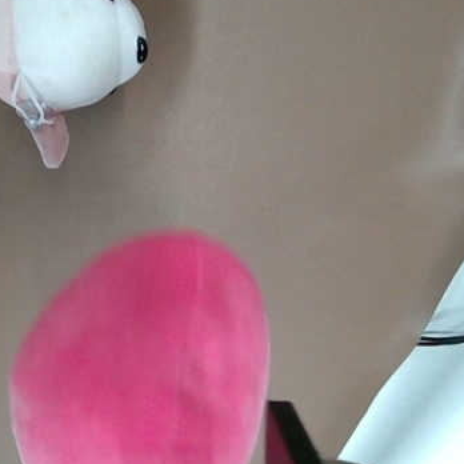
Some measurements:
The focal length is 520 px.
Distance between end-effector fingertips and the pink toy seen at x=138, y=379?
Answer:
2.2 centimeters
